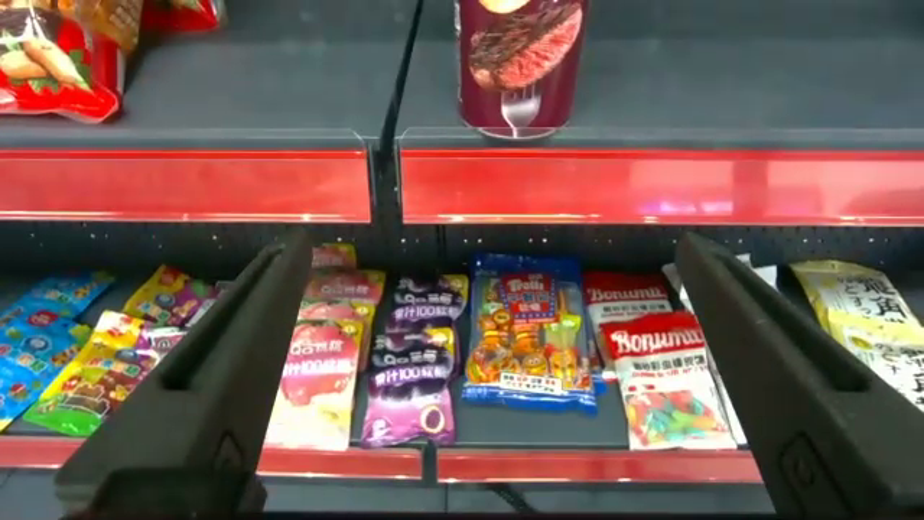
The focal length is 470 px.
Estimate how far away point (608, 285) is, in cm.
72.4
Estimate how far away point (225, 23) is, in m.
0.396
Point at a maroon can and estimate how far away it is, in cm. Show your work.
Position in the image: (521, 65)
Edges: (459, 69), (578, 69)
Apparent size = 578 − 459 = 119 px
Actual size ≈ 6.1 cm
Depth = focal length × actual size ÷ apparent size = 470 × 6.1 ÷ 119 = 24.1 cm
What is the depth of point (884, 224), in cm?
26.1
